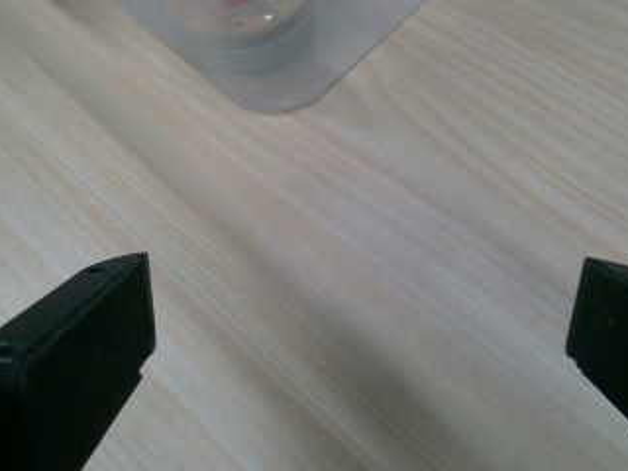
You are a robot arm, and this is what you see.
How far into the scene is the spot at (336, 248), counting from the camera? Answer: 17 centimeters
I need the actual distance from the spot at (336, 248) to the spot at (350, 181), not the on-screen one. Answer: 3 centimeters
Can you tell me which is farther away, the spot at (67, 358) or the spot at (148, 65)? Answer: The spot at (148, 65)
How far back from the lens is the spot at (570, 161)? Answer: 18 centimeters
How far into the scene is the spot at (530, 144), counting from the camera? Answer: 18 centimeters
Estimate the distance from the camera to the spot at (350, 181). Answer: 18 centimeters
How far is the spot at (324, 307) from me, looking through this camera? Answer: 16 centimeters
